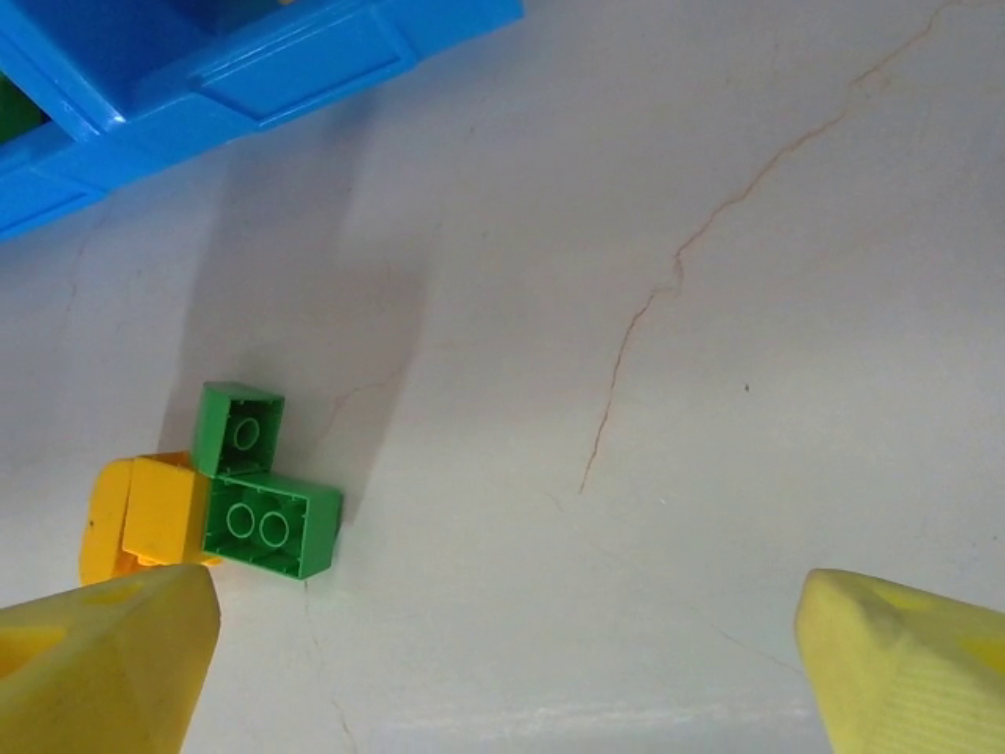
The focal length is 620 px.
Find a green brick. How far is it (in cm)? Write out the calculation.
Location: (270, 522)
Edges: (208, 508), (335, 538)
Size in the image = √((335 − 208)² + (538 − 508)²) = 130 px
Actual size ≈ 5.1 cm
Depth = focal length × actual size / size in the image = 620 × 5.1 / 130 = 24.3 cm
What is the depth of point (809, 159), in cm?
19.3
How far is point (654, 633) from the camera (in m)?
0.204
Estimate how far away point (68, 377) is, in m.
0.300
